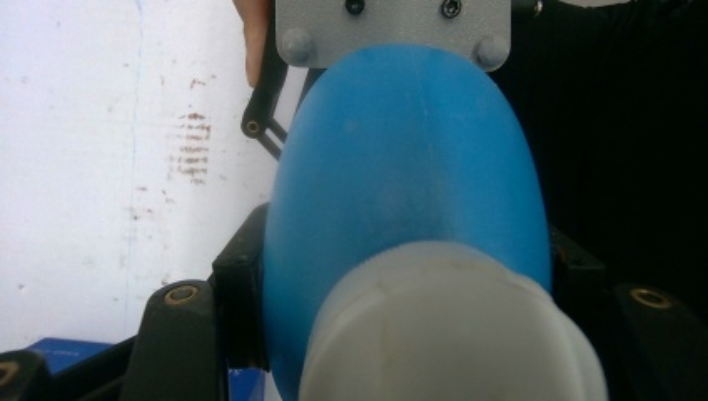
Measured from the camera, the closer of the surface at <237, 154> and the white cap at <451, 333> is the white cap at <451, 333>.
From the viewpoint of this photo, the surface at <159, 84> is three hundred sixty-six millimetres away.
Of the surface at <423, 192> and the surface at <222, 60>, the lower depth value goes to the surface at <423, 192>.
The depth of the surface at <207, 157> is three hundred seventy-four millimetres.
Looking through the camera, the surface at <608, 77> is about four hundred three millimetres away.
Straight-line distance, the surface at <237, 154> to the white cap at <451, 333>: three hundred fifty-three millimetres.
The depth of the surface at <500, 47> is ninety millimetres.
